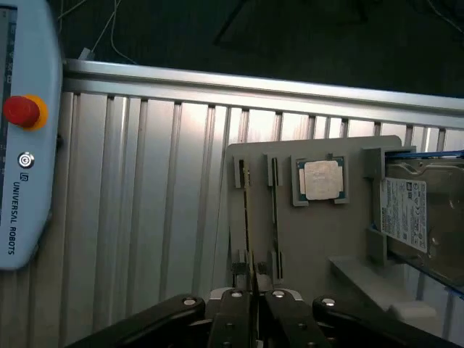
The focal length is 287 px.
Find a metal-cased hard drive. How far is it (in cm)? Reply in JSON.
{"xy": [424, 210], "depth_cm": 24.3}
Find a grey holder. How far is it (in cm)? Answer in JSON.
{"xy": [311, 240], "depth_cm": 33.8}
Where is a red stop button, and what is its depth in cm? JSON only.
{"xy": [21, 110], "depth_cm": 27.6}
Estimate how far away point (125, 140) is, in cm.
33.8
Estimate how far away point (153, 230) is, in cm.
34.0
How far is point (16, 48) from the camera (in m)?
0.294
